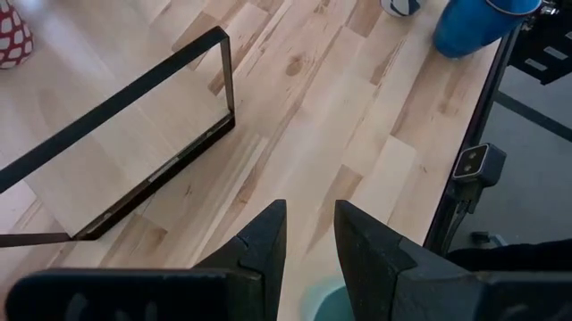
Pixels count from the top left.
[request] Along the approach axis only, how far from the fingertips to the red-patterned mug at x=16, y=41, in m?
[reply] 0.215 m
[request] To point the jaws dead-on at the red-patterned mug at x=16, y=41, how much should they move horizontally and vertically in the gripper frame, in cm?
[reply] 28.3 cm to the left, 7.2 cm up
